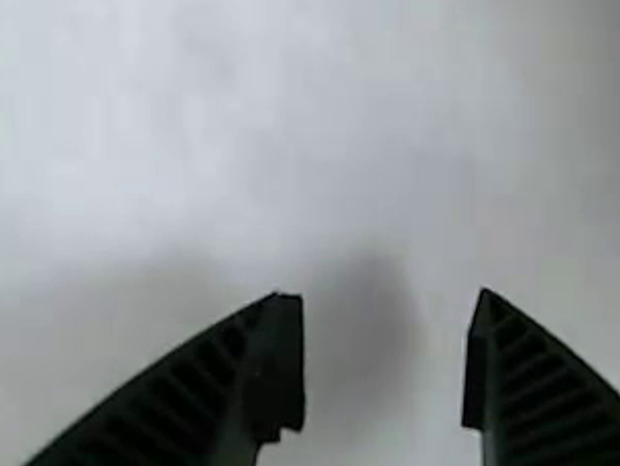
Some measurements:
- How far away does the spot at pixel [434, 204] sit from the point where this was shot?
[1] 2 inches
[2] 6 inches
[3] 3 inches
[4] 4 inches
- [2]
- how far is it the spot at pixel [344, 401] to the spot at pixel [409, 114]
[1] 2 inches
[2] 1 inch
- [1]
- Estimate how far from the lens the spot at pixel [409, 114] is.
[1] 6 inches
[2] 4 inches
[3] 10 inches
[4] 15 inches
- [1]
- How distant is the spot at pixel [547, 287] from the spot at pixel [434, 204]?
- 1 inch
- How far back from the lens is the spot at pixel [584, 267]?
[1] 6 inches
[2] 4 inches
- [1]
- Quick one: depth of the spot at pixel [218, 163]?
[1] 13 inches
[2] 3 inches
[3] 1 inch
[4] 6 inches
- [4]
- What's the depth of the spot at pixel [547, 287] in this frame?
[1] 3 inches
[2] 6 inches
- [2]
